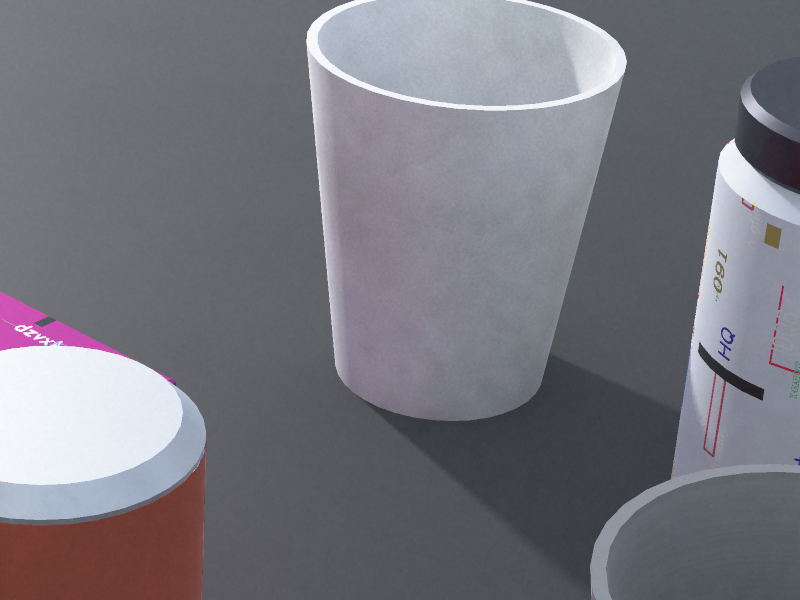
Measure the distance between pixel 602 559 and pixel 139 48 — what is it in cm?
50.4

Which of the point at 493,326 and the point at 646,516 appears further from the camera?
the point at 493,326

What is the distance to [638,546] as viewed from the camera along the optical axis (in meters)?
0.425

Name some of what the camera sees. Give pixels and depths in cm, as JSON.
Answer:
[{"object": "cup", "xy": [454, 191], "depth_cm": 58.1}]

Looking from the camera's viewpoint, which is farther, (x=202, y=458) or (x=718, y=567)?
(x=718, y=567)

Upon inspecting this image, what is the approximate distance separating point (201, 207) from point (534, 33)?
0.509 ft

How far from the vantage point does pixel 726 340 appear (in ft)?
1.681

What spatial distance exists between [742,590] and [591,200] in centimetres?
33.5

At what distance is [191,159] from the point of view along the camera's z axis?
77.5cm

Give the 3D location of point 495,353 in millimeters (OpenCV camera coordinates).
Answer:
(27, 15, 616)

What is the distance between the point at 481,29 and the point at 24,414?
1.033 ft

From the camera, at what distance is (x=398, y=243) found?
595mm

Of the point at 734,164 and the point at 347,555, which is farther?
the point at 347,555

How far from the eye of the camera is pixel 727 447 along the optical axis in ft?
1.708

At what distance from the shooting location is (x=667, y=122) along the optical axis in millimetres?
834

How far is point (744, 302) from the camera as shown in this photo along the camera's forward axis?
50.4 centimetres

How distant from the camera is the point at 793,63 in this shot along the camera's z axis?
0.519 m

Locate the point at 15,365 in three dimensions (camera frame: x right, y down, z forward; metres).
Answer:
(-0.067, 0.011, 0.374)
